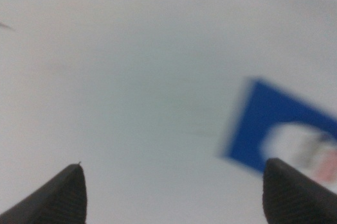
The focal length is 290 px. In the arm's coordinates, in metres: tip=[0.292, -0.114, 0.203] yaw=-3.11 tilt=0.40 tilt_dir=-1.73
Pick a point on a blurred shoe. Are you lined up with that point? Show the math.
Blurred shoe: at (320, 153)
Where the gripper would land: (157, 139)
Offset right in the image ≈ 0.171 m
Offset up in the image ≈ -0.022 m
Image right, in the arm's axes = (cos(yaw), sin(yaw)) = (cos(-3.11), sin(-3.11)) = (-1.000, -0.032)
Image up, in the arm's axes = (-sin(yaw), cos(yaw)) = (0.032, -1.000)
Move = offset right × image right + offset up × image up = 0.171 × (-1.000, -0.032) + (-0.022) × (0.032, -1.000) = (-0.172, 0.017) m
Target = tip + move = (0.292, -0.114) + (-0.172, 0.017) = (0.120, -0.097) m
Length of the move = √((-0.172)² + 0.017²) = 0.173 m
Lined up (within 0.02 m)? 0.173 ≥ 0.02, so no
